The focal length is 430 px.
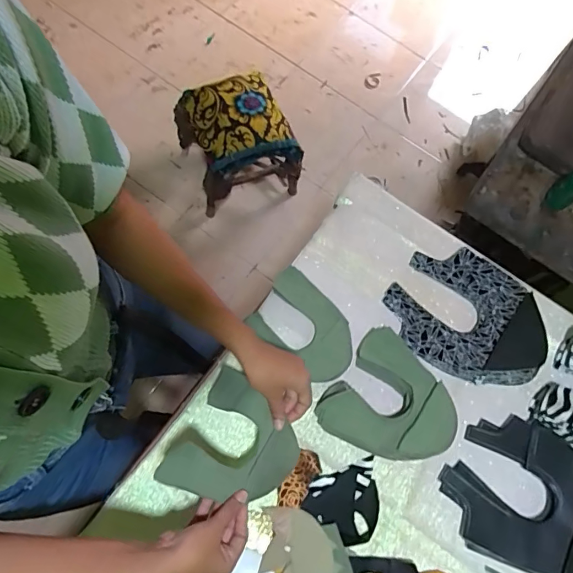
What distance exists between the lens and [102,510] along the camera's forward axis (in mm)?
561

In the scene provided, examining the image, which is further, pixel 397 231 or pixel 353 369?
pixel 397 231

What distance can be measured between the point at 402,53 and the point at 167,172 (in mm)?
1139

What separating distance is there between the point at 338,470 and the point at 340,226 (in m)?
0.381

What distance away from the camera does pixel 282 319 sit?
2.196 feet

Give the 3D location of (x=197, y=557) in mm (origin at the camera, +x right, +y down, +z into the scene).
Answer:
(-90, 273, 435)

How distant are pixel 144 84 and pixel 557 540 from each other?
68.32 inches

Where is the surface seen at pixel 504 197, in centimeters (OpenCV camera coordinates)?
(39.9, -16.3, 79.1)

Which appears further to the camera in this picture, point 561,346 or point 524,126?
point 524,126

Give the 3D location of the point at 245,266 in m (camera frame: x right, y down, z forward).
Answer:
(-0.140, -0.069, 1.475)

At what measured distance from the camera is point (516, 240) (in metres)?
0.764

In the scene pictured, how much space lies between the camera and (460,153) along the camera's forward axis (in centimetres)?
170.3

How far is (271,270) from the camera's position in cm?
147.5

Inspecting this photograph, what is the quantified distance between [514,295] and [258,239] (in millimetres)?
969

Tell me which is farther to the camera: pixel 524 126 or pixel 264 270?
pixel 264 270

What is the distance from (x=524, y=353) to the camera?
0.623m

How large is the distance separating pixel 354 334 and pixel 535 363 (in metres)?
0.257

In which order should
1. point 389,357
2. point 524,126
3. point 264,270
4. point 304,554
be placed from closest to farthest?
point 304,554, point 389,357, point 524,126, point 264,270

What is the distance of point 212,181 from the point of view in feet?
4.235

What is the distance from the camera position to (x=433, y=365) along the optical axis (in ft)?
2.177

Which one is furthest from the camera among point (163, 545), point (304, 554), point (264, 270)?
point (264, 270)

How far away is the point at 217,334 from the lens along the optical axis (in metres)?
0.475

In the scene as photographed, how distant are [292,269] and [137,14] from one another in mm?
1562
